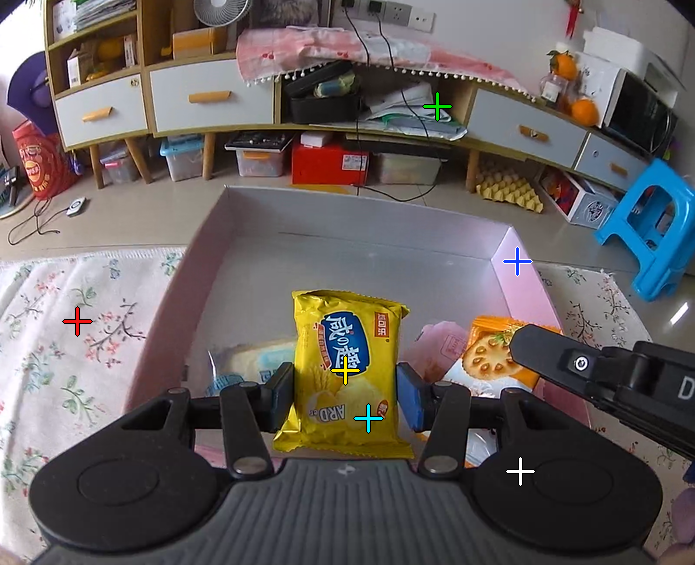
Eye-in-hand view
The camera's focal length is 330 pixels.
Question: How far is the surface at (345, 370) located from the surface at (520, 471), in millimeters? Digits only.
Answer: 101

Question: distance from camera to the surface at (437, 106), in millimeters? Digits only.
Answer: 816

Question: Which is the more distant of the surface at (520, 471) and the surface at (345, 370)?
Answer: surface at (345, 370)

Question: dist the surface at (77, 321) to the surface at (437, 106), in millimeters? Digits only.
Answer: 983

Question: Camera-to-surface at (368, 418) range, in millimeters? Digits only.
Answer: 137

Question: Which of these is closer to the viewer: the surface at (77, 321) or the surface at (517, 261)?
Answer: surface at (77, 321)

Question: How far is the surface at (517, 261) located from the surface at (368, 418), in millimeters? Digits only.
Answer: 191

